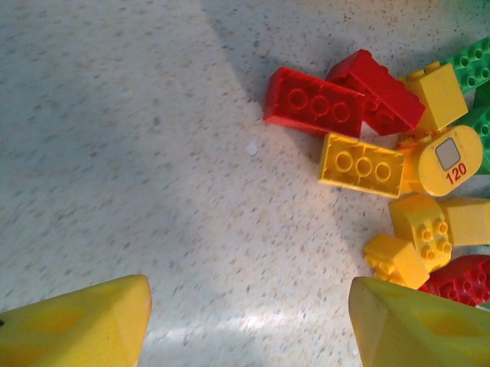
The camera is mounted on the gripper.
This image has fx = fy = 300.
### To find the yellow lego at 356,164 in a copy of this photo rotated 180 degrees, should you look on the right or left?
left

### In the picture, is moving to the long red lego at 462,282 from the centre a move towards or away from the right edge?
towards

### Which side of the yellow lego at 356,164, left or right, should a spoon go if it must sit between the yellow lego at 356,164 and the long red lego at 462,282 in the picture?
right

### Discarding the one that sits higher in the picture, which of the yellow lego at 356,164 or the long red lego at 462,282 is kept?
the long red lego

